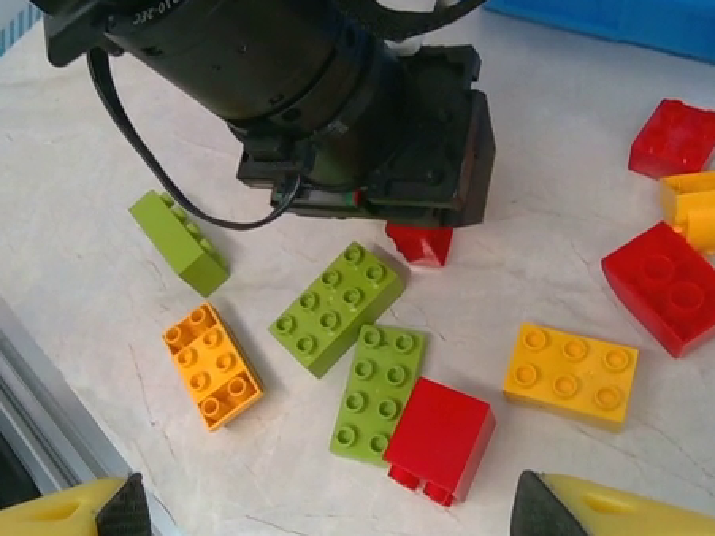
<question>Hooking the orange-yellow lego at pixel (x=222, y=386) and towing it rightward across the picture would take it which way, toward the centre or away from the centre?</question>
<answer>toward the centre</answer>
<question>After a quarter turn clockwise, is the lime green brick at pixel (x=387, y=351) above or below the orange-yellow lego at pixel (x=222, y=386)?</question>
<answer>below</answer>
